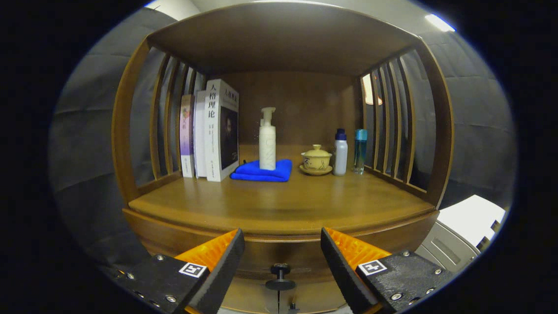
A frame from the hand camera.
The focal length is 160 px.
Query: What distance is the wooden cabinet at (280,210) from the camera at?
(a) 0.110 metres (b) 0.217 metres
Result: (b) 0.217 metres
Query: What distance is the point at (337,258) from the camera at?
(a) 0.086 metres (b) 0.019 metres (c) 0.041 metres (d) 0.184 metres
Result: (a) 0.086 metres
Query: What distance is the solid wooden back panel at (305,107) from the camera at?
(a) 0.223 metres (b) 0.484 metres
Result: (b) 0.484 metres
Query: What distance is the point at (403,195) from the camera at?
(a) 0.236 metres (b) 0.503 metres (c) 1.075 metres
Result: (a) 0.236 metres
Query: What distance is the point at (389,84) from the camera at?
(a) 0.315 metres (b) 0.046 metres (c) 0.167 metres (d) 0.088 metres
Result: (a) 0.315 metres
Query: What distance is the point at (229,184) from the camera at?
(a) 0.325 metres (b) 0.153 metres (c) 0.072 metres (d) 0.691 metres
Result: (a) 0.325 metres
